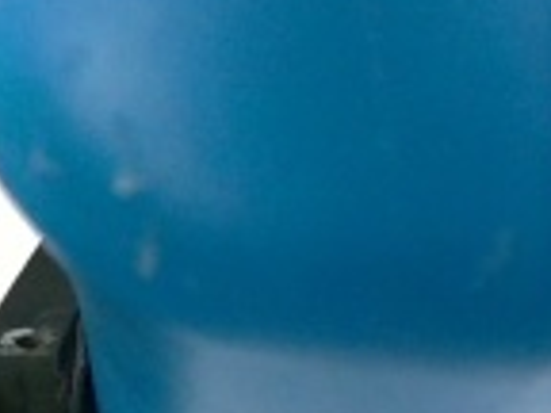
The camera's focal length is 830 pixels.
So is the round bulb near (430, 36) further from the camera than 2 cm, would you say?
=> Yes
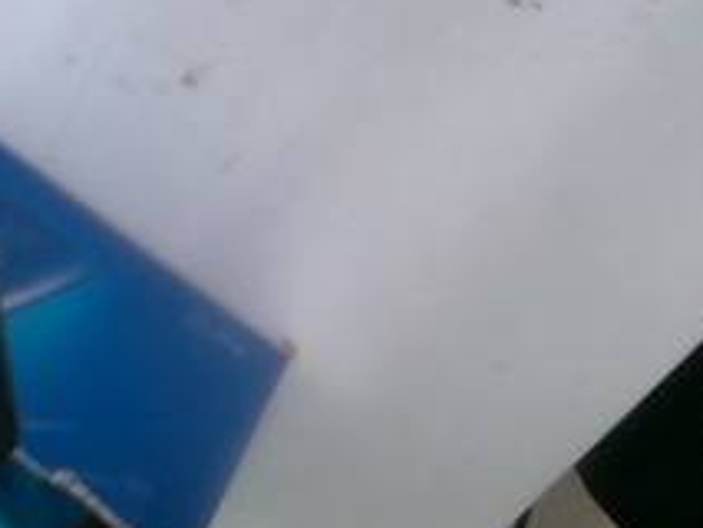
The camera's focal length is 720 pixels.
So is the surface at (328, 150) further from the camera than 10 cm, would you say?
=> Yes
